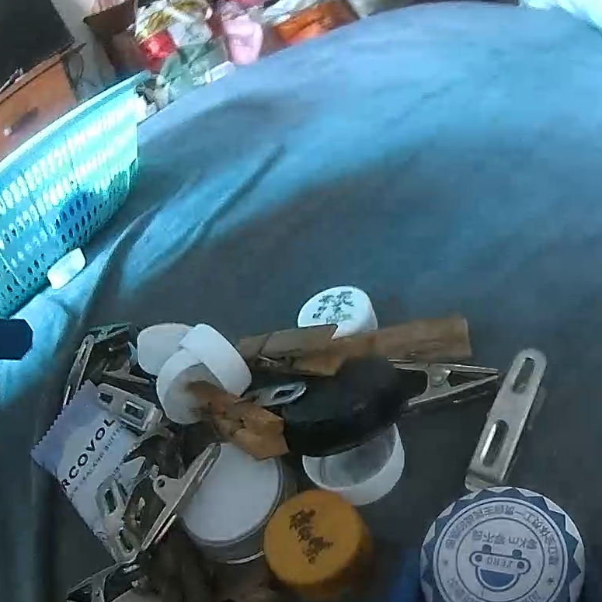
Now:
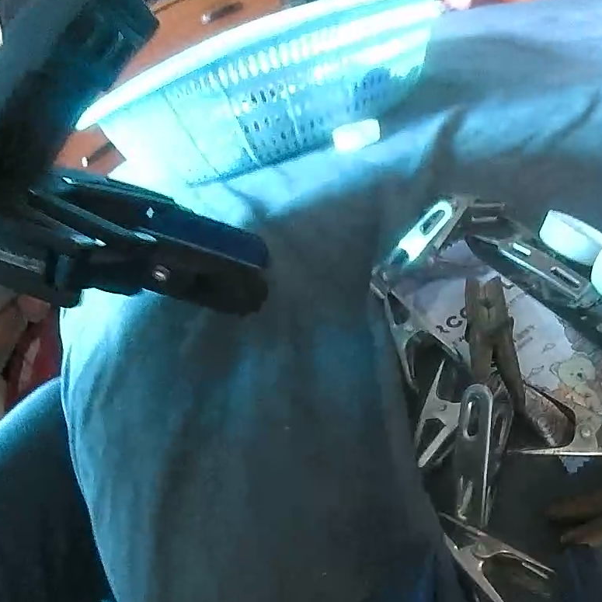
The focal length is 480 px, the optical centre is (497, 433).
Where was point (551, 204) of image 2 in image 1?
[184, 303]
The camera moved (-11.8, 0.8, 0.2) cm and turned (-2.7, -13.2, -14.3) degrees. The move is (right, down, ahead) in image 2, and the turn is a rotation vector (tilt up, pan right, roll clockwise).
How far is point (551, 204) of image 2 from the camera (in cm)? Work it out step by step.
In image 1: (184, 303)
Lens distortion: too large to triangulate
Estimated depth ~ 22.6 cm
